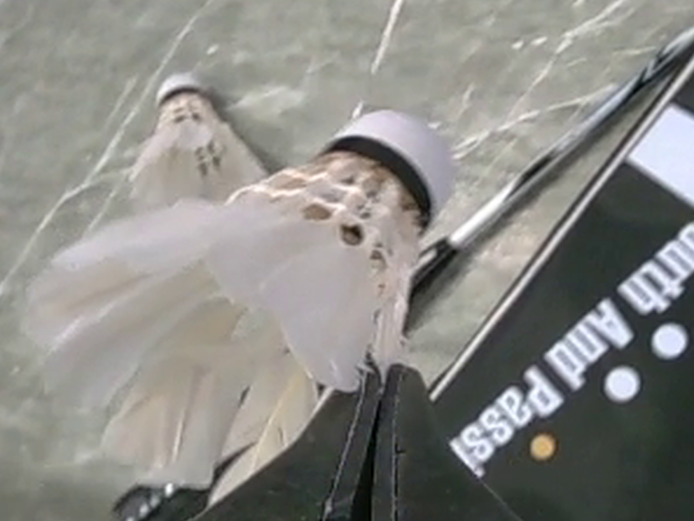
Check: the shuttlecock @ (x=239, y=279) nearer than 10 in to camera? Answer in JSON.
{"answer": true}
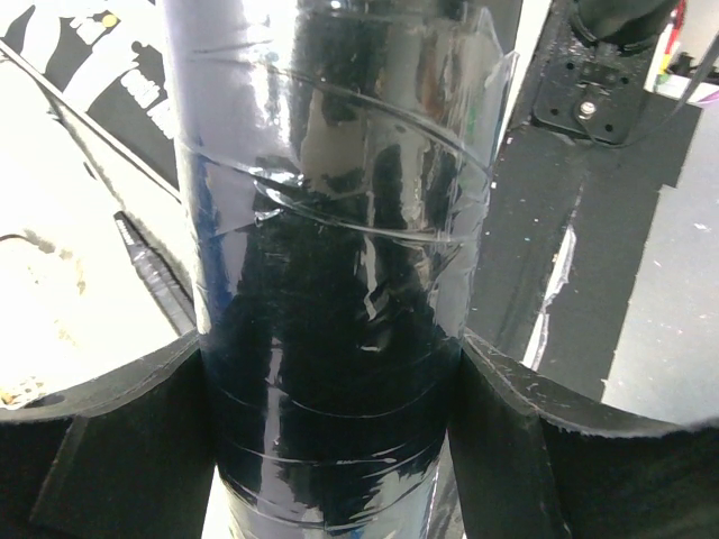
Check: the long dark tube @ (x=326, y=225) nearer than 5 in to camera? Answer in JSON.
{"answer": true}
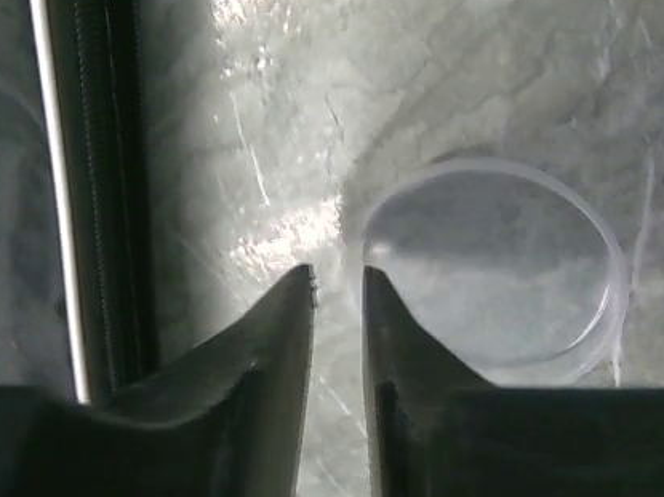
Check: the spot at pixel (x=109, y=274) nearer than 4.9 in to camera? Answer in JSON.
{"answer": false}
